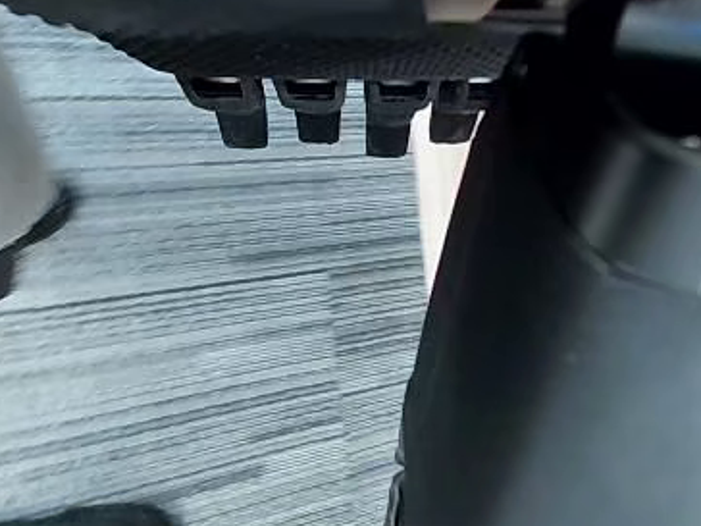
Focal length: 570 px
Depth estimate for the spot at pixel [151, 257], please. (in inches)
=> It's 22.4 inches away.
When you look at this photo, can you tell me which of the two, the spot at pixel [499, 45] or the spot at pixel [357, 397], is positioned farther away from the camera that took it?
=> My answer is the spot at pixel [357, 397].
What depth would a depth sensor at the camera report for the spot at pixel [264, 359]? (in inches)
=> About 24.2 inches.
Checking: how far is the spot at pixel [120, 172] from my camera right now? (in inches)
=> Close to 21.8 inches.
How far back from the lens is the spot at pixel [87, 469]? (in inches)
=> 21.9 inches, roughly.
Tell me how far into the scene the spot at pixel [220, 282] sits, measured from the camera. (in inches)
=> About 23.4 inches from the camera.
